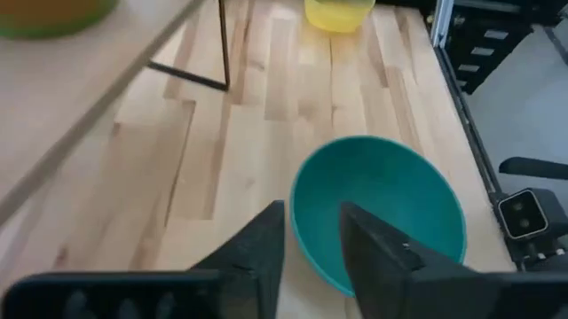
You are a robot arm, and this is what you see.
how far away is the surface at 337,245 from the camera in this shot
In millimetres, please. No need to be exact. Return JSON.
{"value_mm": 282}

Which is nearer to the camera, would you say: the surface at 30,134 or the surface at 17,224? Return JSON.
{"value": "surface at 30,134"}

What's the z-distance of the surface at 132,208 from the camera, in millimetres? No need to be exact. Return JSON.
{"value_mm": 287}

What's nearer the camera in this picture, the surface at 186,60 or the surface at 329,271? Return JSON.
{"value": "surface at 329,271"}

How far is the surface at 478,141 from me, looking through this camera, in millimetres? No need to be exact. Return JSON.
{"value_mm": 384}

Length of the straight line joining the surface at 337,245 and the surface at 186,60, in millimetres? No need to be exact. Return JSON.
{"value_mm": 317}

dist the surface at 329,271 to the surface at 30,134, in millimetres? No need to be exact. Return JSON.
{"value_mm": 237}

